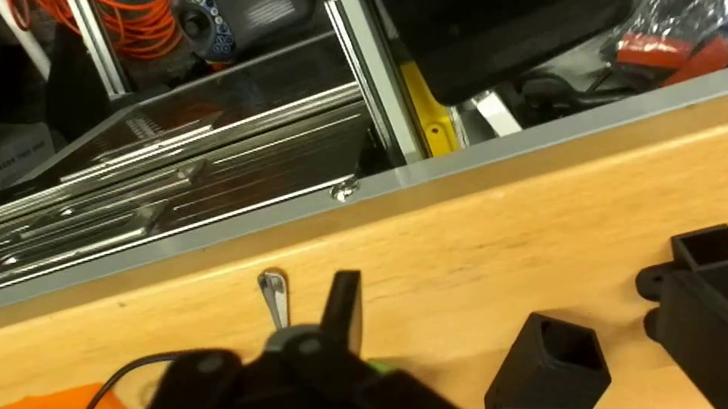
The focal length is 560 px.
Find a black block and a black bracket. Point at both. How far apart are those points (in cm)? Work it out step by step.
Black block: pixel (552, 375), depth ≈ 31.6 cm
Black bracket: pixel (704, 258), depth ≈ 31.6 cm
Offset across the image ≈ 10.9 cm
Depth offset = 31.6 - 31.6 = 0.0 cm
Distance = √(offset across the image² + depth offset²) = √(10.9² + 0.0²) = 10.9 cm
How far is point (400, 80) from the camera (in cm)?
40.0
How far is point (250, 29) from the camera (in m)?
1.130
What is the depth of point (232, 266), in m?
0.346
